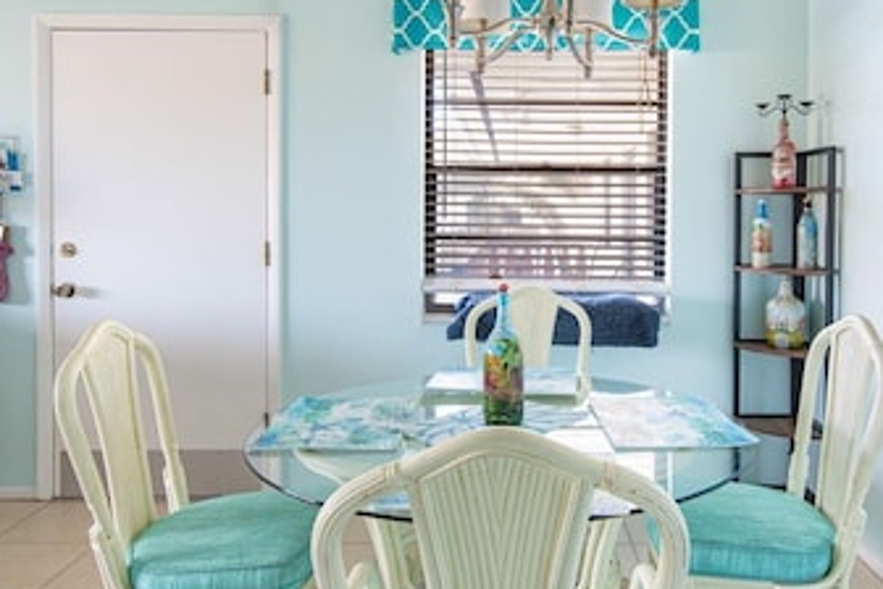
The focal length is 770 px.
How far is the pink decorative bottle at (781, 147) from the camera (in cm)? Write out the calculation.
Edge pixels: (793, 96), (771, 186)
Physical size ~ 36.0 cm
Size in pixels = sqrt((793 - 771)**2 + (186 - 96)**2) = 93 px
Distance from the camera = focal length * physical size / size in pixels = 770 * 36.0 / 93 = 298.1 cm
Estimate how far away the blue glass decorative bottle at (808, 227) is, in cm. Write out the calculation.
Edge pixels: (807, 195), (807, 268)
Physical size ~ 28.0 cm
Size in pixels = 268 - 195 = 73 px
Distance from the camera = focal length * physical size / size in pixels = 770 * 28.0 / 73 = 295.3 cm
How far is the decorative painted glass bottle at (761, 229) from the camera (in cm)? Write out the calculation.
Edge pixels: (761, 198), (761, 268)
Physical size ~ 27.5 cm
Size in pixels = 268 - 198 = 70 px
Distance from the camera = focal length * physical size / size in pixels = 770 * 27.5 / 70 = 302.5 cm
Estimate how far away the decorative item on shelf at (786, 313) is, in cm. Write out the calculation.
Edge pixels: (786, 277), (786, 349)
Physical size ~ 27.7 cm
Size in pixels = 349 - 277 = 72 px
Distance from the camera = focal length * physical size / size in pixels = 770 * 27.7 / 72 = 296.2 cm
